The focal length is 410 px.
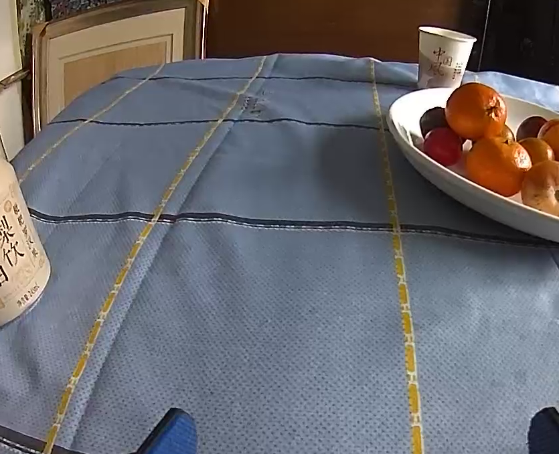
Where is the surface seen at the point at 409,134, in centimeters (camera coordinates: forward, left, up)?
(31.5, -10.1, 7.6)

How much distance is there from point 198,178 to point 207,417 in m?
0.193

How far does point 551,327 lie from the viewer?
0.179 meters

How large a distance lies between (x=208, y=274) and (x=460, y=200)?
164mm

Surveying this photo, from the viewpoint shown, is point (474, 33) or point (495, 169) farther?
point (474, 33)

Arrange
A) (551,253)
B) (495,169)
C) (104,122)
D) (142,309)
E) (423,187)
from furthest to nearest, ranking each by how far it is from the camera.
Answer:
(104,122), (423,187), (495,169), (551,253), (142,309)

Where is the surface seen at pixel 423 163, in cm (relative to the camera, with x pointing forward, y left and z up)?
(25.5, -9.2, 4.3)

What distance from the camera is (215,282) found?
0.220 meters

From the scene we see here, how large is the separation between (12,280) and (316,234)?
18.2 cm

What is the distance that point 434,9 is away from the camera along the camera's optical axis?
111.4 centimetres

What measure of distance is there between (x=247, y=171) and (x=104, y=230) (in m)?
0.114

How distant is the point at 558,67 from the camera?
3.453 feet

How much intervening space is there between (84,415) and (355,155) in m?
0.271

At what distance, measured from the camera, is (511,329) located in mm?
180

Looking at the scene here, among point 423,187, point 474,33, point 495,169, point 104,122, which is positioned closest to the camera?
point 495,169

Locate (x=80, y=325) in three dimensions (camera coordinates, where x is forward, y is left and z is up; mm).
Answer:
(200, 109, -47)

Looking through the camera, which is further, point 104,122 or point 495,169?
point 104,122

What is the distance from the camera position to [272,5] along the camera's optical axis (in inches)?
46.49

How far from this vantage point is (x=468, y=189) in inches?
9.07

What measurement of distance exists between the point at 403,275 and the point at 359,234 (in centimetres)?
4.2

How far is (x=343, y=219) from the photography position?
0.259 metres

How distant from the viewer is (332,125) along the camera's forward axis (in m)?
0.384

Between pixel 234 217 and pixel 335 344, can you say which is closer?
pixel 335 344
